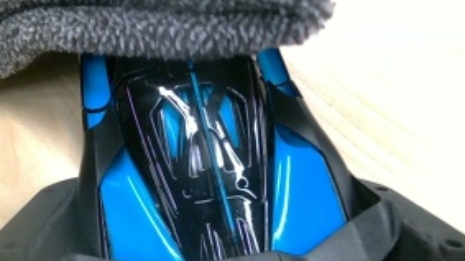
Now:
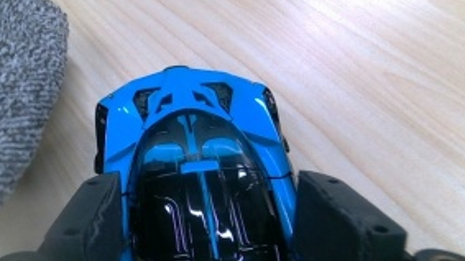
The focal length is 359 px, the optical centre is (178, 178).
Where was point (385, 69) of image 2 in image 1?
out of view
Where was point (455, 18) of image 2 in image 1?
out of view
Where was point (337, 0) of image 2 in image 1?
out of view
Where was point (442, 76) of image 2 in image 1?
out of view
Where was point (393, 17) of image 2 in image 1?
out of view
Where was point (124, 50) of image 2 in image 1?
out of view
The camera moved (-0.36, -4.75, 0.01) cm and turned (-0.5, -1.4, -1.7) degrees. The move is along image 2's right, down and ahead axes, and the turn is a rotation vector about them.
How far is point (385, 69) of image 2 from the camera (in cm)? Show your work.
Same point in image 1: out of view, so can't triangulate
Depth by eye: about 17.0 cm
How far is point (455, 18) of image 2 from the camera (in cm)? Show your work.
Same point in image 1: out of view, so can't triangulate
Depth by eye: about 18.7 cm
